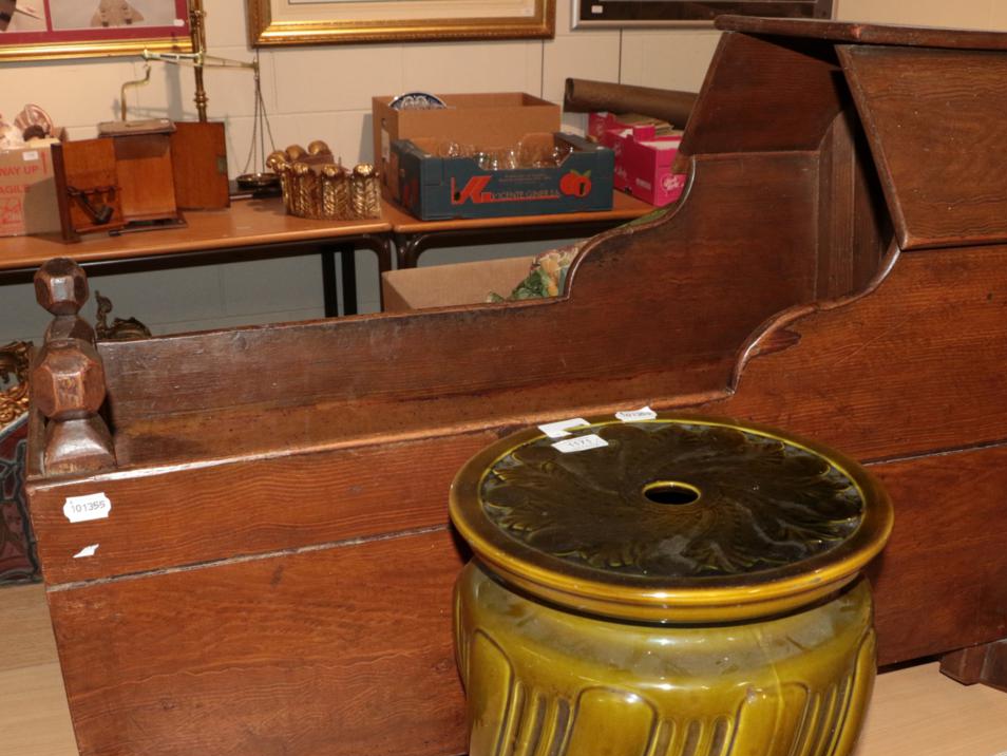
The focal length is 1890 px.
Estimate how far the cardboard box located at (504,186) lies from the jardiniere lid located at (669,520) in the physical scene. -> 5.2 feet
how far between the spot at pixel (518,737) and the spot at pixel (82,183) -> 5.0 feet
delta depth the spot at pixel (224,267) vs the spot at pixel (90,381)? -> 5.5 feet
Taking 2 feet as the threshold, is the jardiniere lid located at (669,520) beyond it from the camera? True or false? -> true
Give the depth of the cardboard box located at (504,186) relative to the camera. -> 9.7 feet
